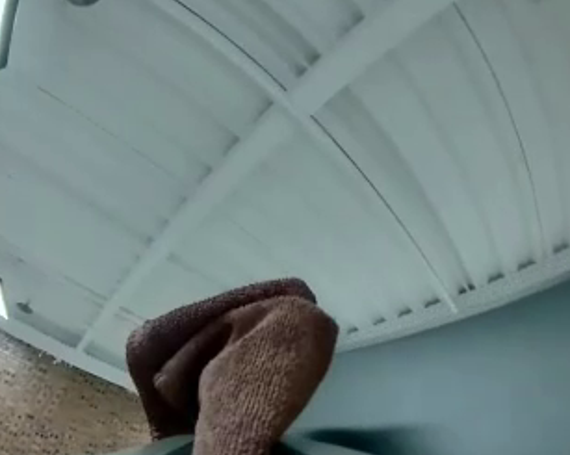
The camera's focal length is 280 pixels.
### Say which is more distant from the camera: pixel (214,234) or pixel (32,325).
It would be pixel (32,325).

### Say which is more distant from the camera: pixel (192,389) or pixel (125,225).
It would be pixel (125,225).

### Say which is more distant from the camera: pixel (43,442) or pixel (28,90).
It would be pixel (43,442).

### I'd like the distance from the camera to pixel (134,344).
I'd estimate 0.10 m.

### Using depth, how far is pixel (32,325) from pixel (192,389)?
Estimated: 4.46 m.

### If you stretched a string from pixel (125,225) straight to pixel (28,90), how long would it be?
Looks like 1.00 m.

